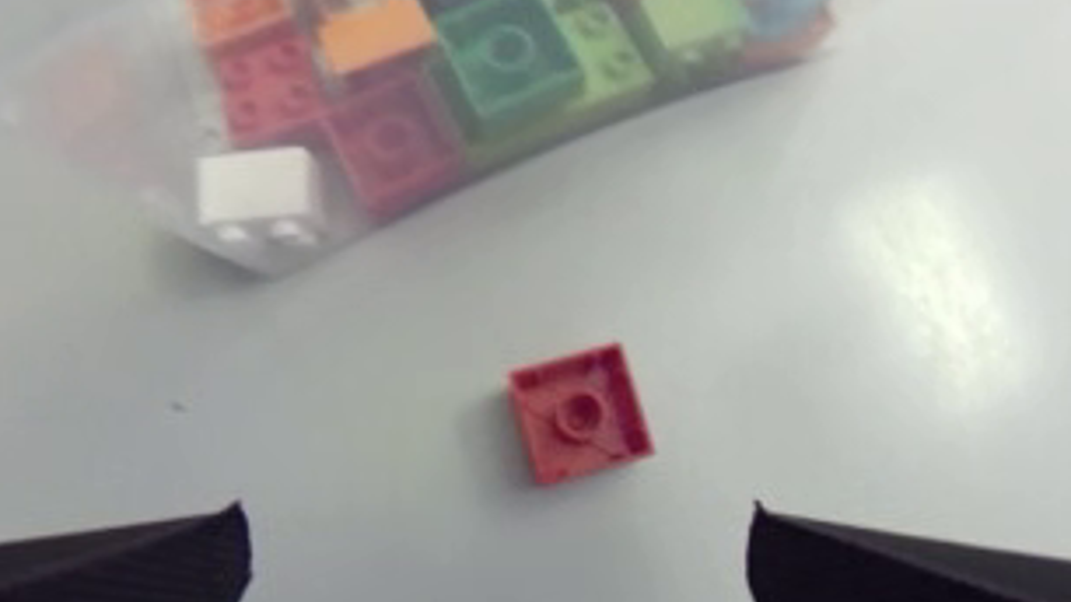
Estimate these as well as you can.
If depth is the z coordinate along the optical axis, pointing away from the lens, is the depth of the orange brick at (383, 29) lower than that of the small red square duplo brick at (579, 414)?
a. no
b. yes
b
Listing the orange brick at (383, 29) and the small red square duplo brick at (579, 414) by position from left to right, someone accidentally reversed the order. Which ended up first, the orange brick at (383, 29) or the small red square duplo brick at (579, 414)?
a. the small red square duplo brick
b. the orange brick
a
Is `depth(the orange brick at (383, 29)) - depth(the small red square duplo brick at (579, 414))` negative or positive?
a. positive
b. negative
b
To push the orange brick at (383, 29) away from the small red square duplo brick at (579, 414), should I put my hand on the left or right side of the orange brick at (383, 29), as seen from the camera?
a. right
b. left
a
